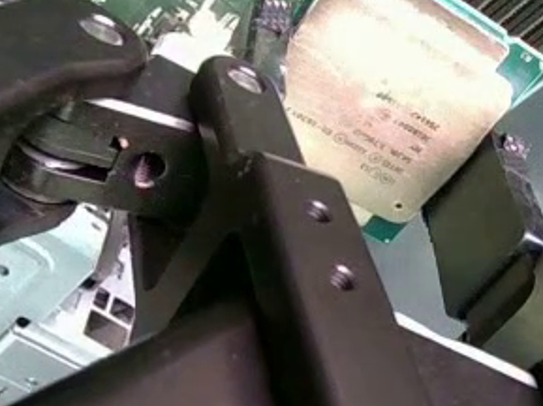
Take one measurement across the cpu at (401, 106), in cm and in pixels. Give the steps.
True size ~ 4.3 cm
Edge pixels: (292, 32), (469, 153)
Size in pixels = sqrt((469 - 292)**2 + (153 - 32)**2) = 214 px
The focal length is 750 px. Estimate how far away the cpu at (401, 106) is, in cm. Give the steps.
Distance = focal length * true size / size in pixels = 750 * 4.3 / 214 = 15.1 cm
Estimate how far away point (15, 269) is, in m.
0.266
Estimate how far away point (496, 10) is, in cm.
28.0
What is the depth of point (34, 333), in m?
0.292
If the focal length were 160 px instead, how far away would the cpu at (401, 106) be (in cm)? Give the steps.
Distance = focal length * true size / size in pixels = 160 * 4.3 / 214 = 3.2 cm
